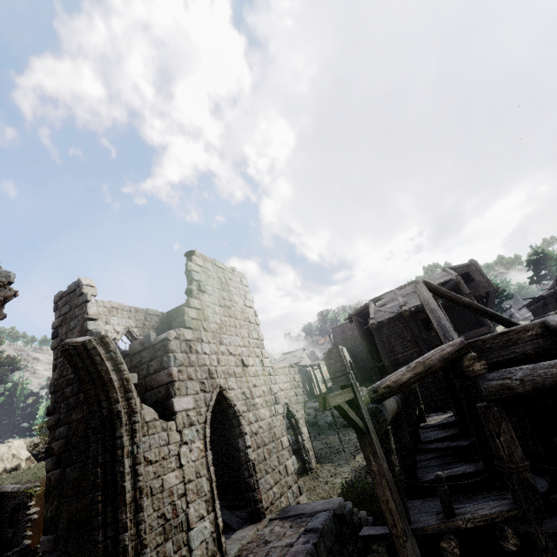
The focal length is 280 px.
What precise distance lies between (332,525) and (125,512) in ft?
17.3

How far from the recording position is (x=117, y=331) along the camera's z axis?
43.7ft

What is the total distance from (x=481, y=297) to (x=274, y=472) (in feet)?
73.9

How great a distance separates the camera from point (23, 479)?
15344 mm

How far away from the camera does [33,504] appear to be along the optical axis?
12859mm

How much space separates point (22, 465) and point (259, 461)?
32738 millimetres

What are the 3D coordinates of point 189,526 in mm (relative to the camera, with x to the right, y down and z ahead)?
(-2066, 5754, 6449)

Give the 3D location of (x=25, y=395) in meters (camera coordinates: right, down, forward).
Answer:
(-40.11, 18.57, 44.19)

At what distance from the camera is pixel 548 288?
28.1 metres

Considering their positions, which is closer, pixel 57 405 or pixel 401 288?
pixel 57 405

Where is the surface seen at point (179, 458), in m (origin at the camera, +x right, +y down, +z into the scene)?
(-2.49, 4.53, 7.03)

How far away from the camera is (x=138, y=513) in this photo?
554 cm

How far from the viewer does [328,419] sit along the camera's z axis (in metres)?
20.9

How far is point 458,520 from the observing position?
17.1 feet

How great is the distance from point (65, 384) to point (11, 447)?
90.6ft

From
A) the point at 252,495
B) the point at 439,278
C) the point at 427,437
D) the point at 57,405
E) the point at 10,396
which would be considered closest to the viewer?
the point at 252,495

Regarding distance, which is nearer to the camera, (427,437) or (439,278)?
(427,437)

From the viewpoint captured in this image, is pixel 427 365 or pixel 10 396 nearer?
pixel 427 365

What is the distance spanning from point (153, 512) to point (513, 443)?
7339mm

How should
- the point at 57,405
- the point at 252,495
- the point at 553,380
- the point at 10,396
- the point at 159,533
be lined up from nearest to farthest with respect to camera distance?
the point at 553,380 < the point at 159,533 < the point at 252,495 < the point at 57,405 < the point at 10,396

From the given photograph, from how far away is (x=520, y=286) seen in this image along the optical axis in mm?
74750

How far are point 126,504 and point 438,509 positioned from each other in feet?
21.5

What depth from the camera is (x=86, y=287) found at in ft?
36.6
